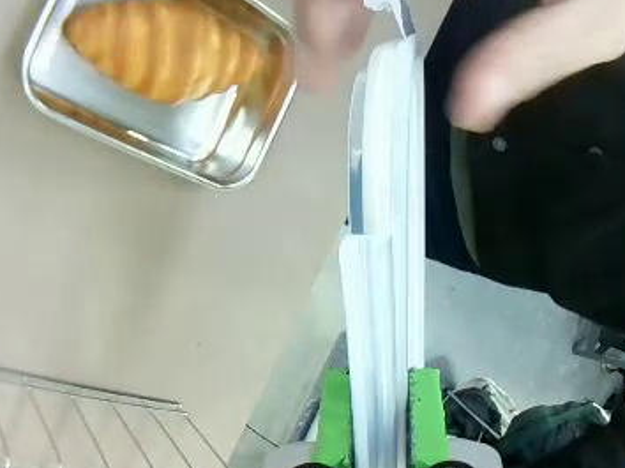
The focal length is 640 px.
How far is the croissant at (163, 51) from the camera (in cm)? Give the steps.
Real size ≈ 6.7 cm
Endpoints: (163, 0), (163, 101)
Size in the image = 101 − 0 = 101 px
Depth = focal length × real size / size in the image = 640 × 6.7 / 101 = 42.5 cm
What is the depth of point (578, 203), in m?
0.529
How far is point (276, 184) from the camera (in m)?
0.540
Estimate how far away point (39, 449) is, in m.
0.449
